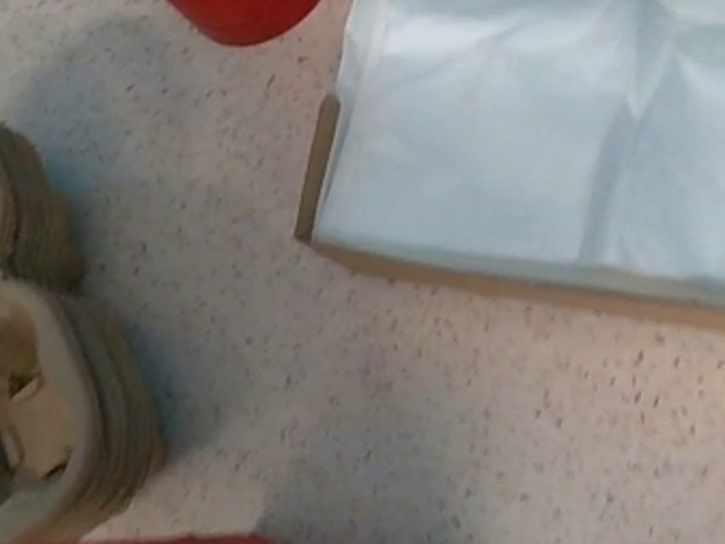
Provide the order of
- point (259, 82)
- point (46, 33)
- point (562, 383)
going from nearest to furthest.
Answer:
1. point (562, 383)
2. point (259, 82)
3. point (46, 33)

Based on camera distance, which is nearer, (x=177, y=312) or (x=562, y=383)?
(x=562, y=383)

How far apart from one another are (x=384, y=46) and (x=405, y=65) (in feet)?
0.046

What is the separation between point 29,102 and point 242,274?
7.31 inches

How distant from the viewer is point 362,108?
33.4 cm

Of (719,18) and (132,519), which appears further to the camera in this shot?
(132,519)

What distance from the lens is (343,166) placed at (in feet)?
1.072

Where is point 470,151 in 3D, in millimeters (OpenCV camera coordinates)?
(38, -44, 314)

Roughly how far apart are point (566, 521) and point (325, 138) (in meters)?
0.171

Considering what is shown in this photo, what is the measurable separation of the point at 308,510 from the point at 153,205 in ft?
0.564

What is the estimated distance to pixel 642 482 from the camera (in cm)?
30.9

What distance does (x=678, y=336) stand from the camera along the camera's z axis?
1.036 feet

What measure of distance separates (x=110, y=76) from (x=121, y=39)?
0.021 meters

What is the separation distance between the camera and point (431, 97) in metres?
0.325

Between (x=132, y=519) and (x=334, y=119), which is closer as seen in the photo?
(x=334, y=119)

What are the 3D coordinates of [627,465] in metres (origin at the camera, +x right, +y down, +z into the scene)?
(0.095, 0.070, 0.312)

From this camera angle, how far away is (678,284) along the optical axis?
10.75 inches

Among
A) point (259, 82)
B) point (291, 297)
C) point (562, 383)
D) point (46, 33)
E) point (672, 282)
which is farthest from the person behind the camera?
point (46, 33)

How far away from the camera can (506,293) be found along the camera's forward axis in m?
0.326

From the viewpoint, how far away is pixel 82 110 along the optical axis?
1.489 ft

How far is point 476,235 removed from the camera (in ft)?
0.996

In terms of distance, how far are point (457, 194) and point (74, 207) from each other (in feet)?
0.749

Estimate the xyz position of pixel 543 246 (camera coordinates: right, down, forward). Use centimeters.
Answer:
(6.1, -0.9, 29.5)
